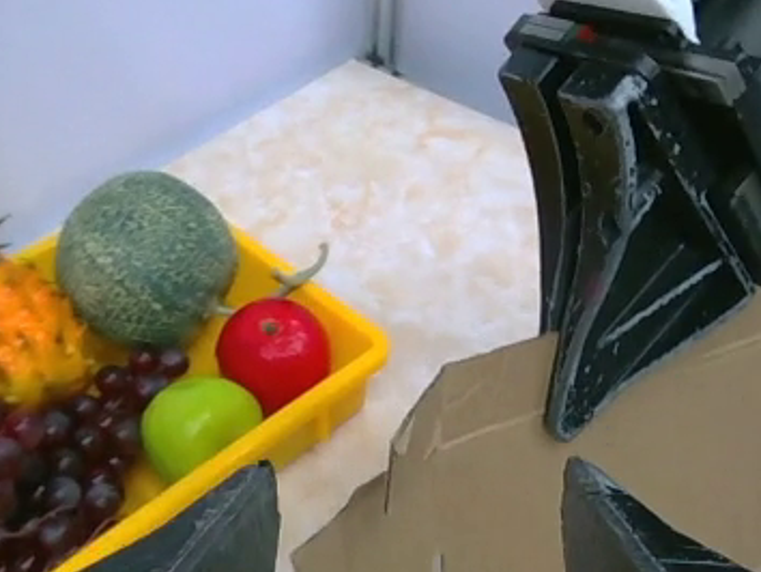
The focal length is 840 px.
(1) Pushing it toward the image centre, which direction does the green apple go: right or left?
a) left
b) right
Solution: b
(2) If the green apple were pushed directly away from the centre of the photo, which way would it move in the image, left or right?
a) right
b) left
Solution: b
